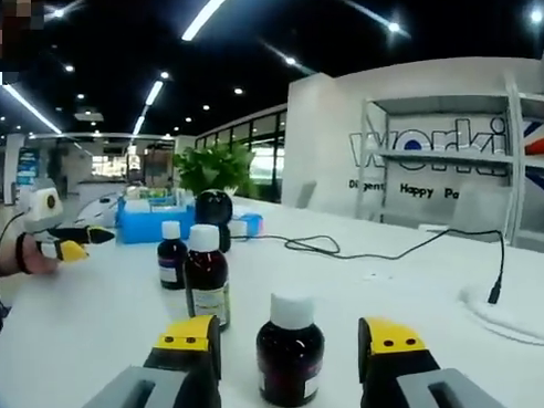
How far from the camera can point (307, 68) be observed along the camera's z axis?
305.8 centimetres

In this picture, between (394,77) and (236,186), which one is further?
(394,77)

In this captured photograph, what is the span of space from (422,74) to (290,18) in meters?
1.687

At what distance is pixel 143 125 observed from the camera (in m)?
6.052

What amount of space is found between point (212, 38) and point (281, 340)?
347.1 cm

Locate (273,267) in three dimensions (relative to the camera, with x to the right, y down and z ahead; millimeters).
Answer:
(2, 120, 435)

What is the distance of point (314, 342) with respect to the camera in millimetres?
129

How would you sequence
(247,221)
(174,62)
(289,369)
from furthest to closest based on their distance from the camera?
(174,62), (247,221), (289,369)

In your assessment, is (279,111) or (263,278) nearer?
(263,278)

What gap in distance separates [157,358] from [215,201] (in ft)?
1.441

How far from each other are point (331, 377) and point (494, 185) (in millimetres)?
2492

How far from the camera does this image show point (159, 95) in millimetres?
4416

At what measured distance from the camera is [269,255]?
19.74 inches

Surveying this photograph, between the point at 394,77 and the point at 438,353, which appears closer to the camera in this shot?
the point at 438,353

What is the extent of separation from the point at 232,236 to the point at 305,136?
295.0 centimetres

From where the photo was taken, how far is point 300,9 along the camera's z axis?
74.61 inches

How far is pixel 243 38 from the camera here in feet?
8.456

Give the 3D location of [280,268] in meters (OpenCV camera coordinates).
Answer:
(0.015, 0.121, 0.431)

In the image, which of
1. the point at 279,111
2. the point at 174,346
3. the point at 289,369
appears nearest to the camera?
the point at 174,346

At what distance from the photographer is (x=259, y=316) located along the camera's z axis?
26.2 centimetres

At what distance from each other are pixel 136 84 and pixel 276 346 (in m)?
5.138

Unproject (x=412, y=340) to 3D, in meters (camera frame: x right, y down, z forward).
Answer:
(0.056, 0.056, 0.070)

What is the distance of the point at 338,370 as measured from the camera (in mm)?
165
